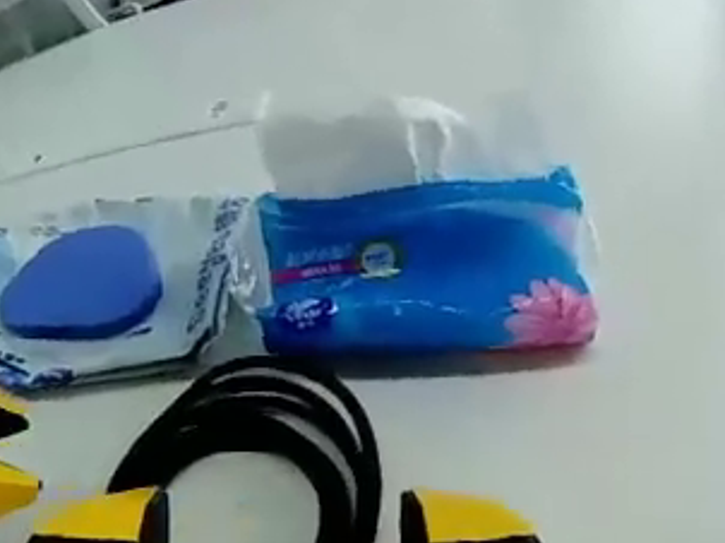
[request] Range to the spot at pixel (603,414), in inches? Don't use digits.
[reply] Seven inches
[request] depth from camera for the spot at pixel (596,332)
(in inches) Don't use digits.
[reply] Eight inches
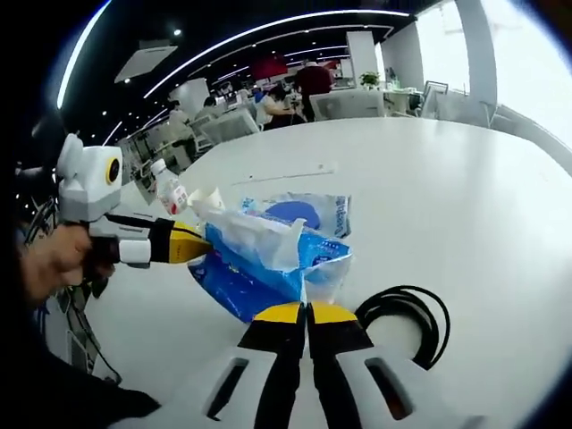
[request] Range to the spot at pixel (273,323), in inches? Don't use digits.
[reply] Three inches
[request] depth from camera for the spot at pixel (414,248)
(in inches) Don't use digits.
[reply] Ten inches
